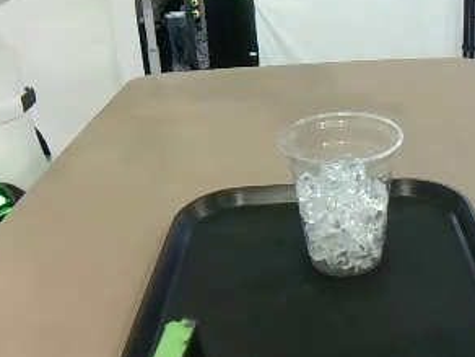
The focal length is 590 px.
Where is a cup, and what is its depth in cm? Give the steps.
Location: (342, 209)
Opposite edges: (333, 113), (374, 266)
Span in the image = √((374 − 333)² + (266 − 113)²) = 158 px
Actual span ≈ 11.7 cm
Depth = focal length × actual span ÷ span in the image = 590 × 11.7 ÷ 158 = 43.7 cm
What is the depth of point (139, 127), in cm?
76.1
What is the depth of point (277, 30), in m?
2.717
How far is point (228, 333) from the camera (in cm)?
37.6
